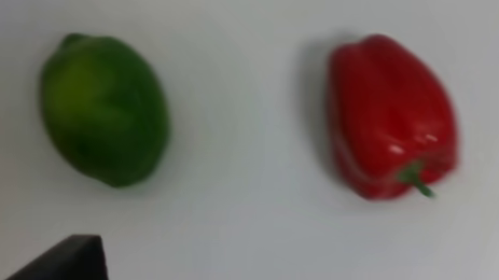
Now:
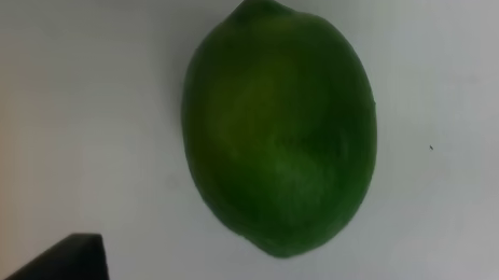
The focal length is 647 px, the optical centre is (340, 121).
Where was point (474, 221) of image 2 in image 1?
[263, 160]
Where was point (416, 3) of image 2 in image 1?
[200, 40]
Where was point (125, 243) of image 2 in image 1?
[41, 224]
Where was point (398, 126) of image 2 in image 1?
[204, 113]
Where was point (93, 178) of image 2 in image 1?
[15, 187]
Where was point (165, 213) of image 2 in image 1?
[64, 199]
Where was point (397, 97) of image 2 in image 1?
[199, 96]
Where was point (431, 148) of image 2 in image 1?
[227, 122]
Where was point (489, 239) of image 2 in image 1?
[275, 169]
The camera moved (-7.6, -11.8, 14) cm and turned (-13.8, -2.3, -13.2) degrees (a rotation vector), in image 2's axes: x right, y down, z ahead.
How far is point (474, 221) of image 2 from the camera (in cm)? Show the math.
Same point in image 1: (263, 160)
Lens distortion: small
With the camera's turn undone = (263, 160) rotated by (13.8, 2.3, 13.2) degrees = (299, -12)
Parallax in y = -12 - 221 = -233 px
Pixels from centre = -12 - 121 = -133 px
Depth = (focal length × move down - pixels from centre × move ahead) / parallax = (647 × (-11.8) - (-133) × 14) / (-233) = (-7634.6 - (-1862)) / (-233) = -5772.6 / (-233) = 24.8 cm
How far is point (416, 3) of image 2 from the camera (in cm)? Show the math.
Same point in image 1: (200, 40)
Lens distortion: small
With the camera's turn undone = (200, 40) rotated by (13.8, 2.3, 13.2) degrees = (260, -154)
Parallax in y = -154 - 3 = -157 px
Pixels from centre = -154 - 121 = -275 px
Depth = (focal length × move down - pixels from centre × move ahead) / parallax = (647 × (-11.8) - (-275) × 14) / (-157) = (-7634.6 - (-3850)) / (-157) = -3784.6 / (-157) = 24.1 cm
